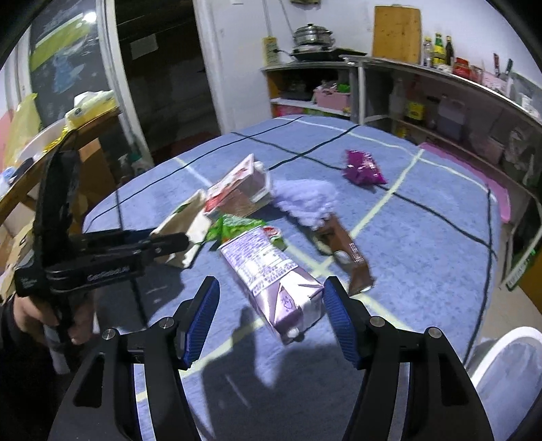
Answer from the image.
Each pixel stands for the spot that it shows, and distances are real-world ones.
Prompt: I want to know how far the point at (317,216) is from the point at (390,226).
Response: Approximately 9.3 cm.

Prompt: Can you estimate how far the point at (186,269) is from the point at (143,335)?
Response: Approximately 13.3 cm.

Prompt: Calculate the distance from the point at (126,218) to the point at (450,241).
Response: Approximately 44.1 cm.

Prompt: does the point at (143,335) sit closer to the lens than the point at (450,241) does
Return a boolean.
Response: True

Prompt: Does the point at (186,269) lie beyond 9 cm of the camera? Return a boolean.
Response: True

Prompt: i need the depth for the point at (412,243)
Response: Approximately 17.5 cm.

